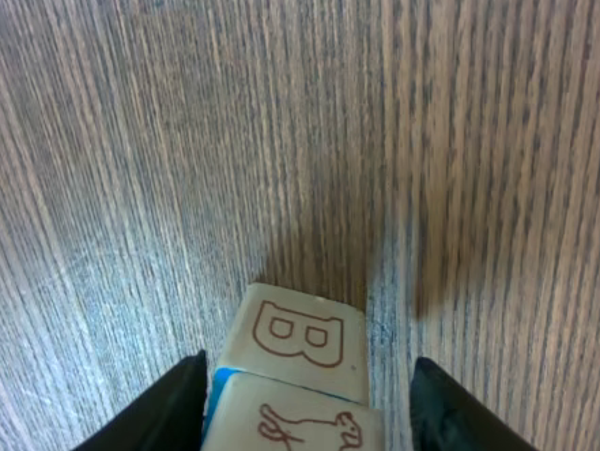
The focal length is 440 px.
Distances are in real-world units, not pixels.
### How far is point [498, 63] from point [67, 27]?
About 8.7 centimeters.

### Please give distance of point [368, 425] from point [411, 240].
About 4.1 centimeters.

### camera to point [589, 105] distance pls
About 8.3 centimeters.

